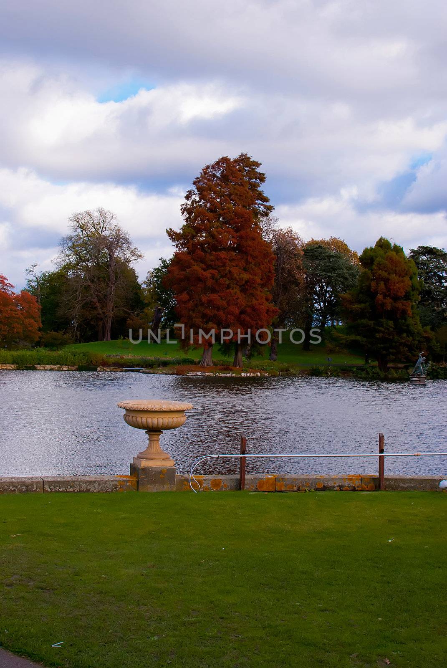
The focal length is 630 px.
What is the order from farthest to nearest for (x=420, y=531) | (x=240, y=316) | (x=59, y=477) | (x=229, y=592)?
(x=240, y=316) > (x=59, y=477) > (x=420, y=531) > (x=229, y=592)

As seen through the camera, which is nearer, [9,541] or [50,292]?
[9,541]

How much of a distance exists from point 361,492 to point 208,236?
36250 mm

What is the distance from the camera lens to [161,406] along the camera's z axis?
8.58 m

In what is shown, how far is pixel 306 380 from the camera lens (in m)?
40.6

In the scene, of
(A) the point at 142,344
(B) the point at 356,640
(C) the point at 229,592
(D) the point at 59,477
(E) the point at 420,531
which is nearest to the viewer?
(B) the point at 356,640

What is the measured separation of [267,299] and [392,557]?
44280 mm

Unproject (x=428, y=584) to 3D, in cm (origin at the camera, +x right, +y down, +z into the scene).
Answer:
(165, 202, 506)

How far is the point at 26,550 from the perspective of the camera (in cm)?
558

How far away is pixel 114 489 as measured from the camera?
8.55 meters

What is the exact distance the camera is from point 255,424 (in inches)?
738

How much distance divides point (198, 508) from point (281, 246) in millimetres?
49488

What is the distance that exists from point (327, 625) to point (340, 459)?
9668 mm

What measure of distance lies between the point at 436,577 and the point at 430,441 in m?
11.6

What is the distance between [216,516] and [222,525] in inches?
14.9

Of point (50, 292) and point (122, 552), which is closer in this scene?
point (122, 552)

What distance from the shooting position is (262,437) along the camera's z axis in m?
16.3

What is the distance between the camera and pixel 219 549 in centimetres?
591

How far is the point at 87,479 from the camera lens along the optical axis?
8484 millimetres

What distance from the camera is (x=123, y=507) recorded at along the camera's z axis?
7.51 m

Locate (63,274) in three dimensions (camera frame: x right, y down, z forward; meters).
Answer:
(-18.98, -7.09, 74.50)

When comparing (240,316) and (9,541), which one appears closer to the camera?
(9,541)

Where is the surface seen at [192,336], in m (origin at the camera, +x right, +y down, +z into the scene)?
(-2.18, 0.16, 43.75)
